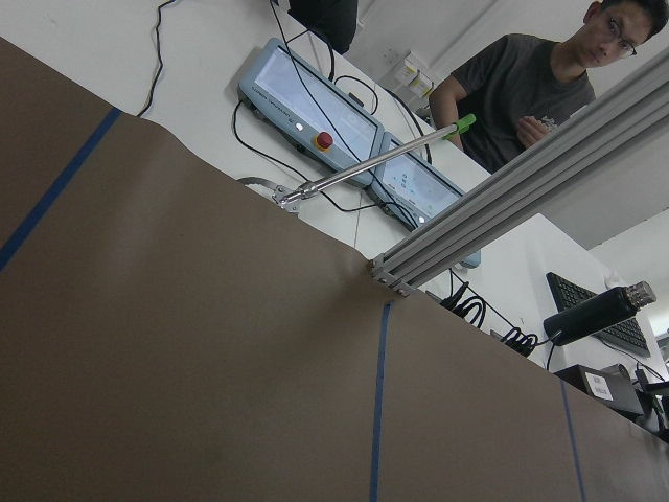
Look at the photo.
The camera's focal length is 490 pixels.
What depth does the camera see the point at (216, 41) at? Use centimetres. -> 89.1 centimetres from the camera.
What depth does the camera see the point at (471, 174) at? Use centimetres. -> 129.6 centimetres from the camera.
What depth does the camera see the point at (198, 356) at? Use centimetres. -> 45.0 centimetres from the camera.
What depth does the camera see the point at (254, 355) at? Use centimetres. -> 48.8 centimetres from the camera.
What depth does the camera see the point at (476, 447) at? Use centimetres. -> 62.2 centimetres from the camera.
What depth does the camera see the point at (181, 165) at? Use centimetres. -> 55.0 centimetres from the camera.
